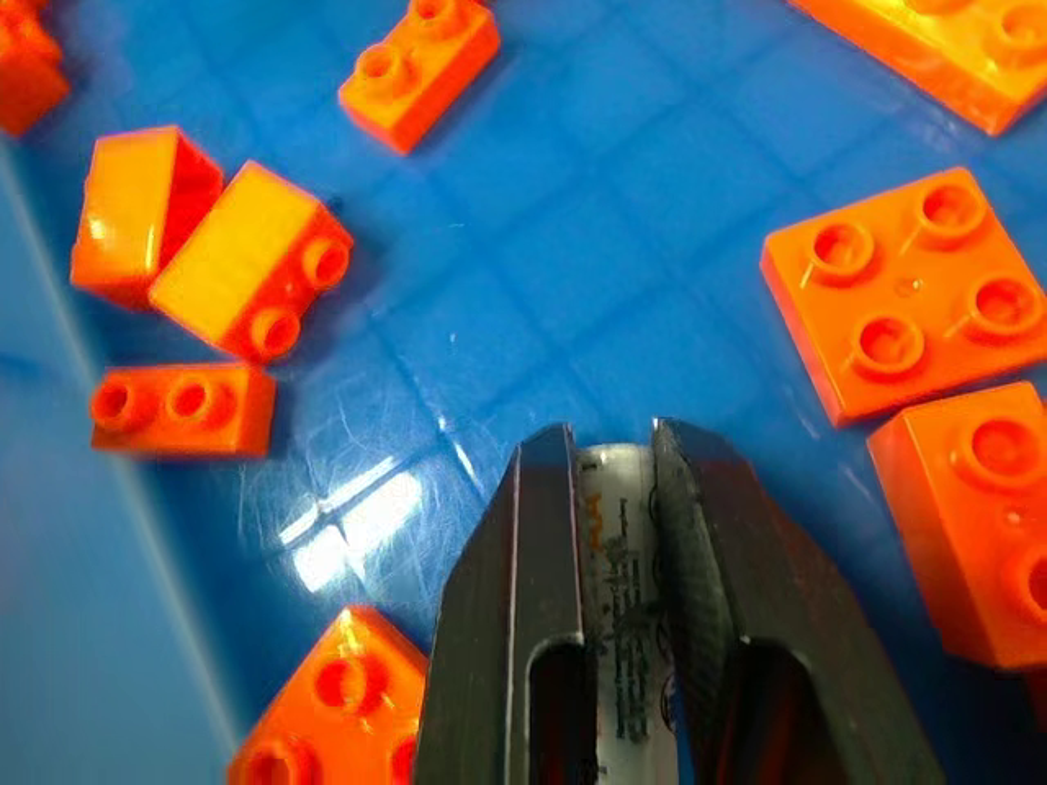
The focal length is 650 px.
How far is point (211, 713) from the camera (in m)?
0.104
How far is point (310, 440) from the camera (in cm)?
12.4
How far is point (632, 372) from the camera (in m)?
0.117
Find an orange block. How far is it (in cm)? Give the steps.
Pixel: (907, 293)
Edge pixels: (873, 198), (941, 389)
Apparent size = sqrt((941 - 873)^2 + (389 - 198)^2) = 203 px
True size: about 3.3 cm
Distance from the camera = focal length * true size / apparent size = 650 * 3.3 / 203 = 10.6 cm
